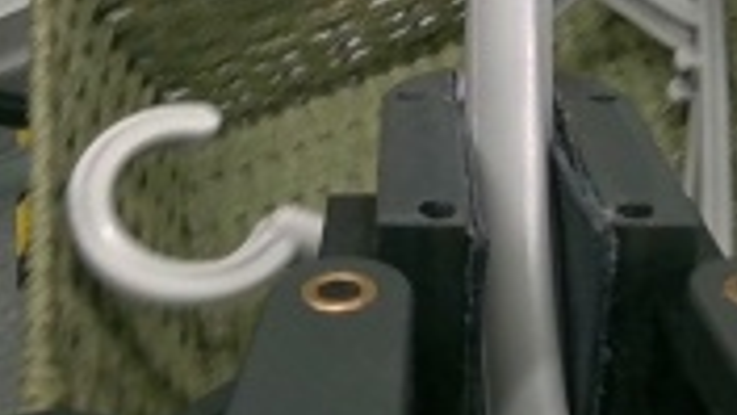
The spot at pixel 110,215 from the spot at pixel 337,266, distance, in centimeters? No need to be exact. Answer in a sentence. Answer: Measured in 3D, the distance from the spot at pixel 110,215 to the spot at pixel 337,266 is 18 centimeters.
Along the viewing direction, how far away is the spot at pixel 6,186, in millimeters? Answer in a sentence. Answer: The distance between the lens and the spot at pixel 6,186 is 1334 millimeters.
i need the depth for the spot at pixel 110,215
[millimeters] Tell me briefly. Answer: The depth of the spot at pixel 110,215 is 241 millimeters.
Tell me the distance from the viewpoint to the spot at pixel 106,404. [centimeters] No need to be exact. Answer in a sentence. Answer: From the lens, the spot at pixel 106,404 is about 22 centimeters away.
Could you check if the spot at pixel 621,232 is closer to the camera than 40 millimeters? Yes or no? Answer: no
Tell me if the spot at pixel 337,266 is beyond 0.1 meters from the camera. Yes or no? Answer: no
